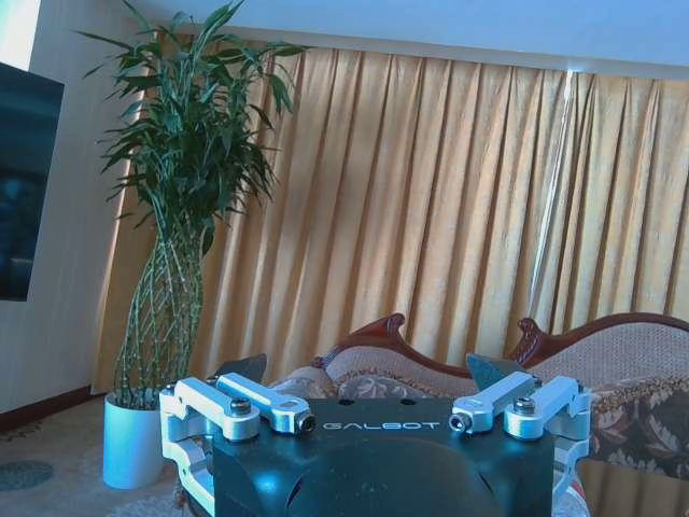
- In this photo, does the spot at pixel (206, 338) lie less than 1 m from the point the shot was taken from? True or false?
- false
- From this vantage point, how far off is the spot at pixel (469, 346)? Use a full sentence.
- Along the camera's viewing axis, the spot at pixel (469, 346) is 2.36 m out.
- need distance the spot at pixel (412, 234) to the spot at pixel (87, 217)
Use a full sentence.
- As the crow flies, the spot at pixel (412, 234) to the spot at pixel (87, 217) is 1.86 m.
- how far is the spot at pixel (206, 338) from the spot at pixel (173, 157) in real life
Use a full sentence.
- Between the spot at pixel (173, 157) and the spot at pixel (206, 338), the distance is 1.19 m.
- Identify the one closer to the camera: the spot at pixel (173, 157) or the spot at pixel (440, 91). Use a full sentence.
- In the comparison between the spot at pixel (173, 157) and the spot at pixel (440, 91), the closer to the camera is the spot at pixel (173, 157).
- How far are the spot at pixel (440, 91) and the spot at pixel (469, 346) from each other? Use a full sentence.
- The real-world distance between the spot at pixel (440, 91) and the spot at pixel (469, 346) is approximately 1.47 m.
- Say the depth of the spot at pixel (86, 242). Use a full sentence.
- The range from the camera to the spot at pixel (86, 242) is 2.43 m.
